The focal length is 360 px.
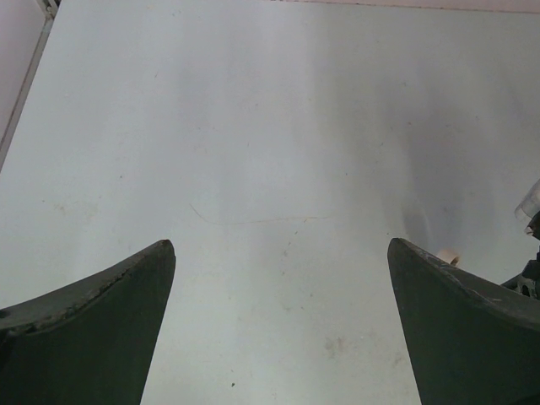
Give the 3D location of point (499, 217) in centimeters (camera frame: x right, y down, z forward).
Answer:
(29.0, 1.9, 44.1)

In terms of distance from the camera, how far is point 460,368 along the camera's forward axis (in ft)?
0.28

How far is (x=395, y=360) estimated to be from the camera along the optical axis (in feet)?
1.21

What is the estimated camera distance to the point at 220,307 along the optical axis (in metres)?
0.39

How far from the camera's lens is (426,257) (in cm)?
11.3

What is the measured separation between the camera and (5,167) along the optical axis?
0.45 metres

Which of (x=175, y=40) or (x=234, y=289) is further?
(x=175, y=40)

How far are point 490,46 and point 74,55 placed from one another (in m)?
0.65

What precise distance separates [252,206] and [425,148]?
24.9 cm

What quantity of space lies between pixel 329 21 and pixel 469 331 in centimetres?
59.9

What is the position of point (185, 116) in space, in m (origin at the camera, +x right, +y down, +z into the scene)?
(-0.113, -0.115, 0.491)

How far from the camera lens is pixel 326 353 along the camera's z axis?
370mm

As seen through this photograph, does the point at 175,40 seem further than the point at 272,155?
Yes

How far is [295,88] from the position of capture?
0.52m

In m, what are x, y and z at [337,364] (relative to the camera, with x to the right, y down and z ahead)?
(0.070, 0.165, 0.366)

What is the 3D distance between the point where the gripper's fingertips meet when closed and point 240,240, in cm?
27.4

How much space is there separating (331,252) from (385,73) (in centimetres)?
29.8

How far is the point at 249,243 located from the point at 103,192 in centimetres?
18.6

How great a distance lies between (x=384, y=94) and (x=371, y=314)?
1.031ft

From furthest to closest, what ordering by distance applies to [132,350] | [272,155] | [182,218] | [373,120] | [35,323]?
[373,120] > [272,155] > [182,218] > [132,350] > [35,323]

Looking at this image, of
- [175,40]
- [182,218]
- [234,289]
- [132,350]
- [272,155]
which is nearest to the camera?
[132,350]

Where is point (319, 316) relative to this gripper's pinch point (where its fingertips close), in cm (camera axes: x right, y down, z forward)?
(4.8, 10.4, 23.6)

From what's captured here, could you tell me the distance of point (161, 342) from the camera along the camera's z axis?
0.37 m

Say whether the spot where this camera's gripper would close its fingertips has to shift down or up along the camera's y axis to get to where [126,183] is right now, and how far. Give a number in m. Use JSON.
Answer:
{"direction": "up", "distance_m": 0.041}

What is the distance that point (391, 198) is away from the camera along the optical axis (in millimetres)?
447

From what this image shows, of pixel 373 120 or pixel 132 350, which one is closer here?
pixel 132 350

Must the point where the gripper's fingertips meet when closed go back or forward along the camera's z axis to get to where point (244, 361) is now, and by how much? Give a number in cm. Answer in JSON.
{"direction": "forward", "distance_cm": 21.6}
